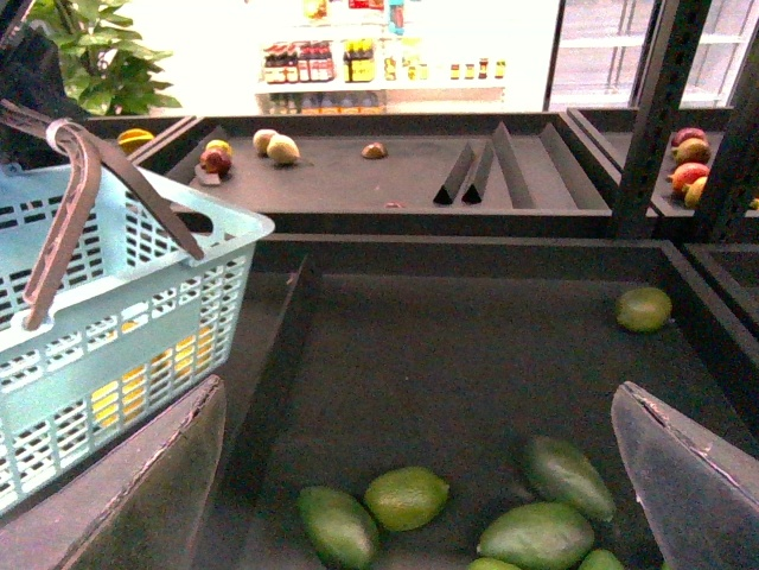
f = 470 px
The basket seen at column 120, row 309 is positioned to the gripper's left.
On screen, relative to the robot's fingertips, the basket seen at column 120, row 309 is higher.
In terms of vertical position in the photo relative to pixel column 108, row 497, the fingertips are further up.
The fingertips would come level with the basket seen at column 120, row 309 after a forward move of 22.7 cm.
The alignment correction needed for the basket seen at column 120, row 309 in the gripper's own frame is 20.7 cm to the left and 12.2 cm down.
